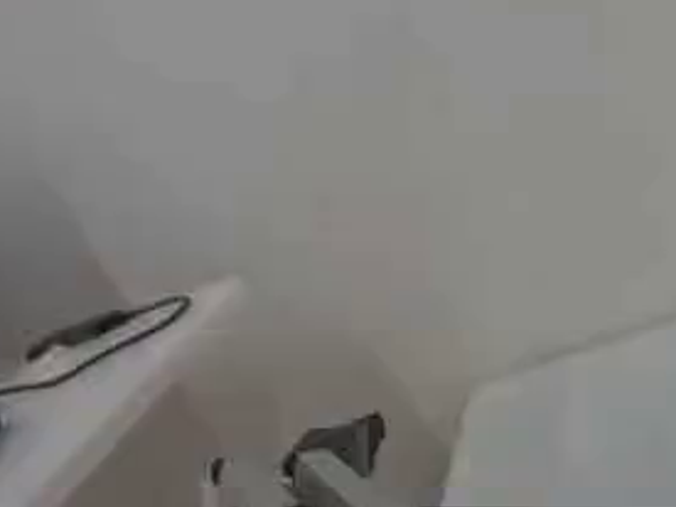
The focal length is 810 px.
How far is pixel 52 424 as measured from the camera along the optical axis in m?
0.57

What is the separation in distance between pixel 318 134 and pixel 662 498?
1.459ft

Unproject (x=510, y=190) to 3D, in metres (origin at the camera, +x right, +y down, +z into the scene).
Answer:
(0.160, -0.058, 0.736)

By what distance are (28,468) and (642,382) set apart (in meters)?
0.46

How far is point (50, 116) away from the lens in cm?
86.2

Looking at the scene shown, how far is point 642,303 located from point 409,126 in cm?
27.7

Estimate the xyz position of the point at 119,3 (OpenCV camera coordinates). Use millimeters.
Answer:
(-194, -230, 792)

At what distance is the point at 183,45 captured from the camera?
0.79m

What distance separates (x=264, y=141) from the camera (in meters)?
0.80

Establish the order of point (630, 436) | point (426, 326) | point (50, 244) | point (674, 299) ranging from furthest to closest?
point (50, 244) > point (426, 326) > point (674, 299) > point (630, 436)

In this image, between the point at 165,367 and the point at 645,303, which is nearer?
the point at 165,367

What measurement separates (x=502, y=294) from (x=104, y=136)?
1.376 ft

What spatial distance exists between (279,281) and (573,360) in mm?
308

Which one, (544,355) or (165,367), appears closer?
(165,367)

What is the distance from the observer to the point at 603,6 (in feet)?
2.12

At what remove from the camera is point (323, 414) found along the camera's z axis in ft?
2.96

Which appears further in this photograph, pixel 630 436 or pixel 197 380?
pixel 197 380

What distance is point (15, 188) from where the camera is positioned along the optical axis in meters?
0.91

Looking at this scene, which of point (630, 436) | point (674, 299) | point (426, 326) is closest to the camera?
point (630, 436)

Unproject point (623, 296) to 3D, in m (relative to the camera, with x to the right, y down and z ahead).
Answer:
(0.271, 0.042, 0.739)

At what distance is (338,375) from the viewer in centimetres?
87.7

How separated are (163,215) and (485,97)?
1.156 ft

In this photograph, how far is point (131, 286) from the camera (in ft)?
2.99
